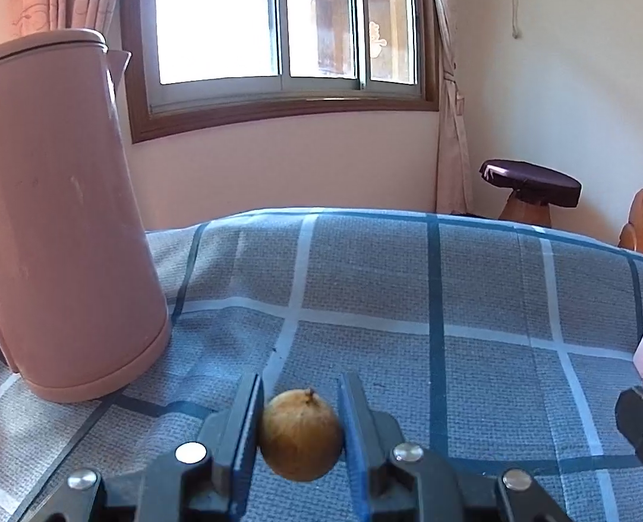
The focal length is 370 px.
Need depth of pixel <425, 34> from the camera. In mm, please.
1838 millimetres
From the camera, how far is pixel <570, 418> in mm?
174 millimetres
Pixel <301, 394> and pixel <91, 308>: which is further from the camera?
Pixel <91, 308>
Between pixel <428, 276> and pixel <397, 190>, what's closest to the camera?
Pixel <428, 276>
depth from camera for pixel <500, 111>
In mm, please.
2085 millimetres
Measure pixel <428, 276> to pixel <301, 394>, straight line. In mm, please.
194 millimetres
